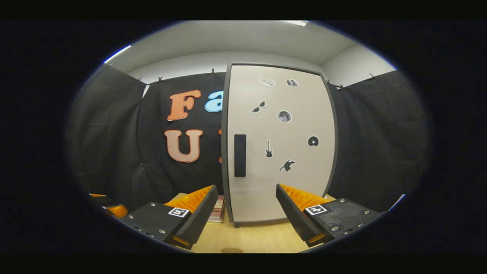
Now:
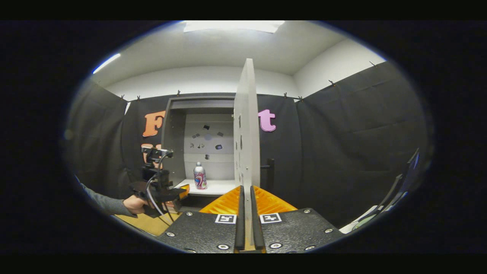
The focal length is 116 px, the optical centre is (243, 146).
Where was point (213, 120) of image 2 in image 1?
hidden
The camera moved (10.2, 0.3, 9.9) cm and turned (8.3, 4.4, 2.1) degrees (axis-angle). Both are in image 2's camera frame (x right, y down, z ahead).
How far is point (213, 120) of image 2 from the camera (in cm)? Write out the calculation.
Same point in image 1: hidden, so can't triangulate
Estimated depth ≈ 81.0 cm
